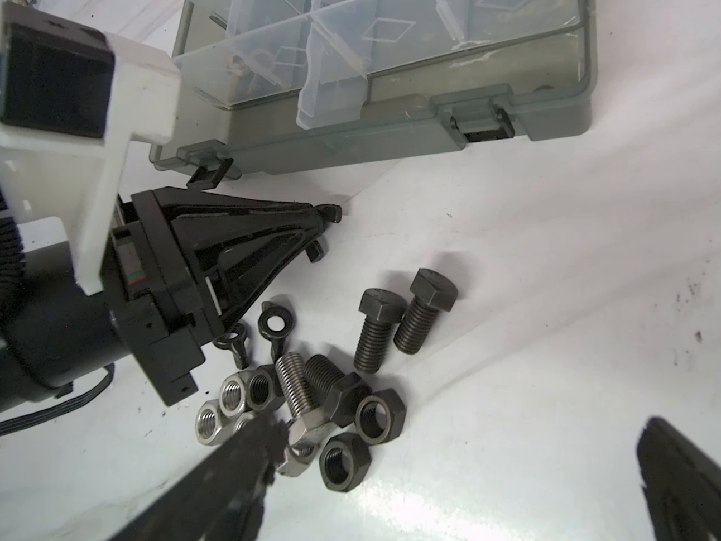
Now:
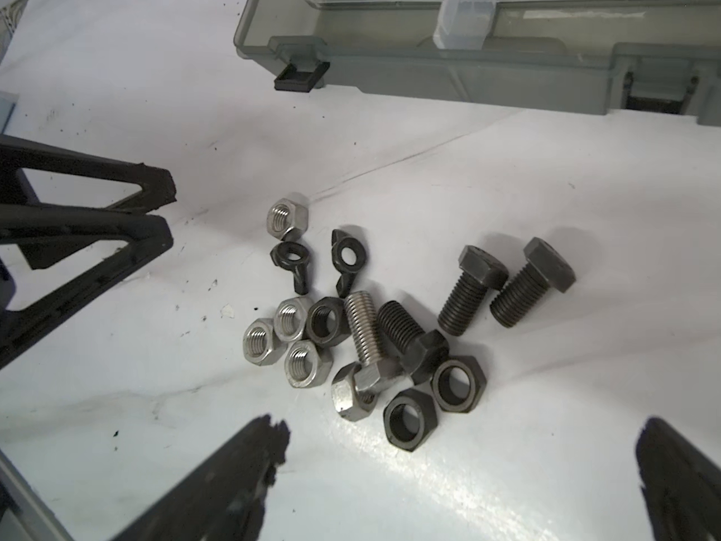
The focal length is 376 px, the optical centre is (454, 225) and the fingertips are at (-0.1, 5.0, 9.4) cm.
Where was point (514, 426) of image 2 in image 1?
[434, 444]
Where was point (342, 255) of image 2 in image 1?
[268, 324]
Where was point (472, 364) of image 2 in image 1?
[388, 395]
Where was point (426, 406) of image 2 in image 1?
[355, 444]
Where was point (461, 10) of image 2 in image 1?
[324, 91]
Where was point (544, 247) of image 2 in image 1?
[425, 277]
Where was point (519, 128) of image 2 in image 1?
[403, 175]
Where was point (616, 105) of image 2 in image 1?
[464, 141]
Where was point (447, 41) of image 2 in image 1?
[312, 121]
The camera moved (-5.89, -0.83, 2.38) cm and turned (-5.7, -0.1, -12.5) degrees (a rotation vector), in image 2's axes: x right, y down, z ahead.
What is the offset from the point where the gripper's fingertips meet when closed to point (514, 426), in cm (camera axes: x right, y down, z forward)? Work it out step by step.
In image 1: (434, 444)
Lens distortion: small
With the camera's turn undone = (434, 444) rotated by (5.7, 0.1, 12.5) degrees = (395, 388)
Parallax in x = 395 - 514 = -119 px
Pixels from centre = 395 - 454 = -59 px
Depth = (focal length · move right - pixels from centre · move ahead) / parallax = (376 · (-5.89) - (-59) · 2.38) / (-119) = (-2214.64 - (-140.42)) / (-119) = -2074.22 / (-119) = 17.4 cm
Right of the camera ≈ 2.8 cm
Down from the camera ≈ 8.8 cm
From the fingertips = (right, down, depth) - fingertips = (2.8, 8.8, 17.4) - (-0.1, 5.0, 9.4) = (2.9, 3.8, 8.0) cm
Between the fingers? no
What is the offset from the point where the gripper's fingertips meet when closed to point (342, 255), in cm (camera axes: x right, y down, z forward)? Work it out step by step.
In image 1: (268, 324)
Lens distortion: small
With the camera's turn undone = (268, 324) rotated by (5.7, 0.1, 12.5) degrees = (259, 244)
Parallax in x = 259 - 342 = -83 px
Pixels from centre = 259 - 454 = -195 px
Depth = (focal length · move right - pixels from centre · move ahead) / parallax = (376 · (-5.89) - (-195) · 2.38) / (-83) = (-2214.64 - (-464.1)) / (-83) = -1750.54 / (-83) = 21.1 cm
Right of the camera = (x - centre x) · depth / focal length = (342 - 454) · 21.1 / 376 = -6.3 cm
Down from the camera = (y - centre y) · depth / focal length = (255 - 225) · 21.1 / 376 = 1.7 cm
From the fingertips = (right, down, depth) - fingertips = (-6.3, 1.7, 21.1) - (-0.1, 5.0, 9.4) = (-6.2, -3.3, 11.7) cm
Between the fingers? no
